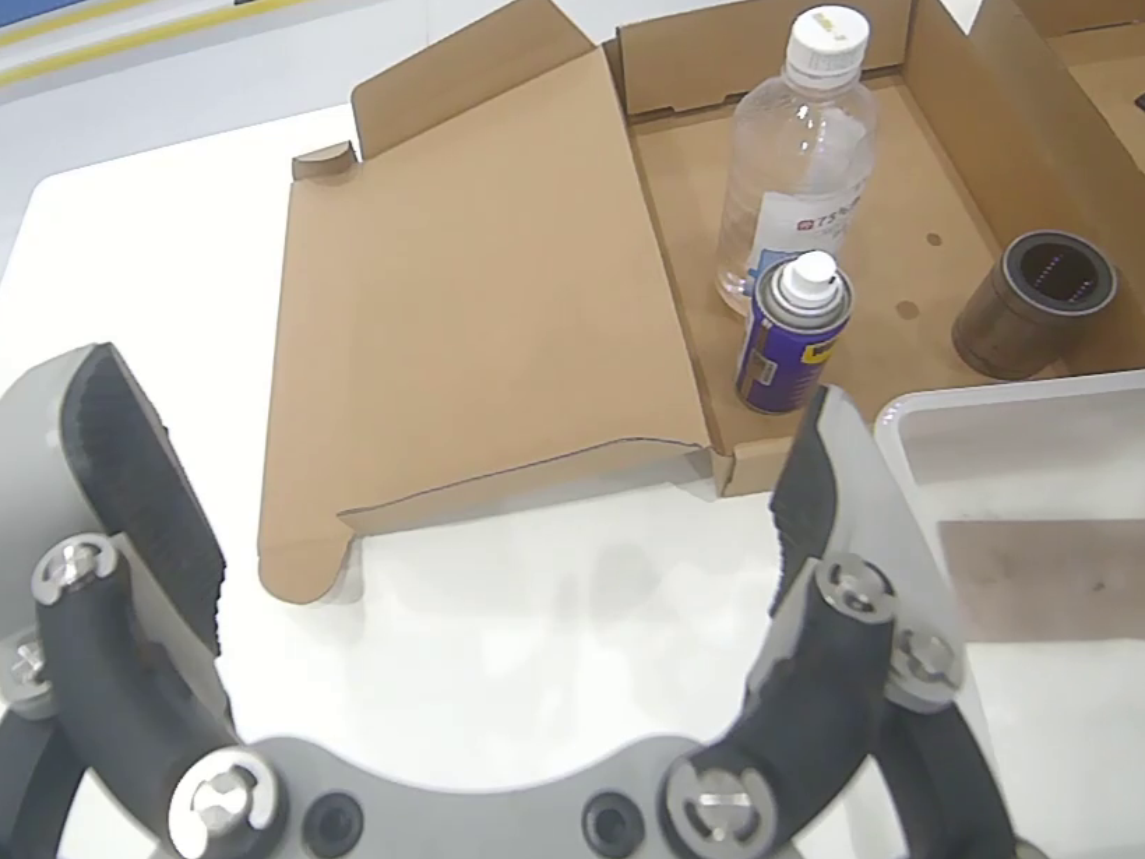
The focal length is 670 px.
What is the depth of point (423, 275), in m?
0.451
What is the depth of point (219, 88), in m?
2.082
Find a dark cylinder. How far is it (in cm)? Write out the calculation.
Position in the image: (1047, 285)
Edge pixels: (971, 366), (1089, 243)
Size in the image = sqrt((1089 - 971)^2 + (366 - 243)^2) = 170 px
Real size: about 8.2 cm
Distance = focal length * real size / size in the image = 670 * 8.2 / 170 = 32.3 cm
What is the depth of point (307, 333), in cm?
47.0
